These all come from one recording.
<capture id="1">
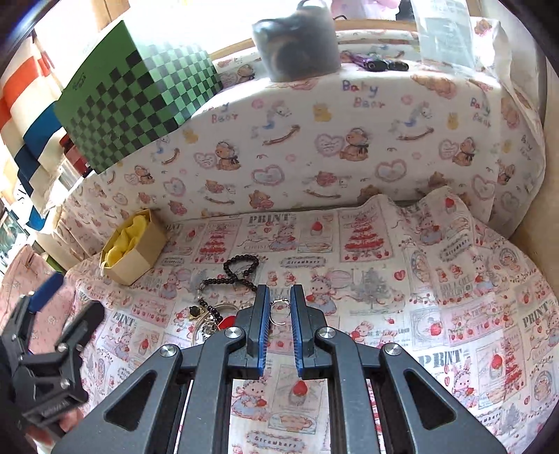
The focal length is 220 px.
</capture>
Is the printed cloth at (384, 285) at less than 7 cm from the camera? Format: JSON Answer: {"result": false}
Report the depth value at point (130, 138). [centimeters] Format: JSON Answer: {"result_cm": 17}
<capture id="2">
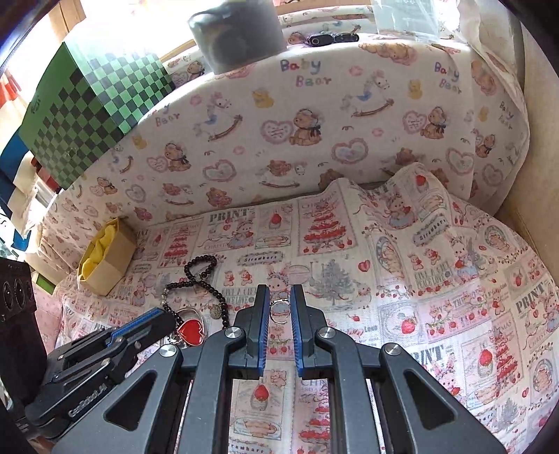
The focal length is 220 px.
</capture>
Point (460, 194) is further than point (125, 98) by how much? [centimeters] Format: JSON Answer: {"result_cm": 4}
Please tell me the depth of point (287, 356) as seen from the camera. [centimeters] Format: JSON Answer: {"result_cm": 14}
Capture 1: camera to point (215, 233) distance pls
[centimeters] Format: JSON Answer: {"result_cm": 27}
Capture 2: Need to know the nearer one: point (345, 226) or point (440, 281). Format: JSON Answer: {"result": "point (440, 281)"}
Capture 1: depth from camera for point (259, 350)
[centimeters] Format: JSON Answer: {"result_cm": 7}
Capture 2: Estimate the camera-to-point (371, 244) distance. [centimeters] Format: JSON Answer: {"result_cm": 16}
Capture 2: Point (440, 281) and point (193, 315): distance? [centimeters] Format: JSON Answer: {"result_cm": 22}
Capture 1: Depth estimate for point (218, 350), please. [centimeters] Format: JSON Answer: {"result_cm": 7}
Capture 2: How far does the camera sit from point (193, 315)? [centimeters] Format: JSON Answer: {"result_cm": 18}
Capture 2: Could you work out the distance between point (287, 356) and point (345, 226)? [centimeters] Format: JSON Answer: {"result_cm": 12}
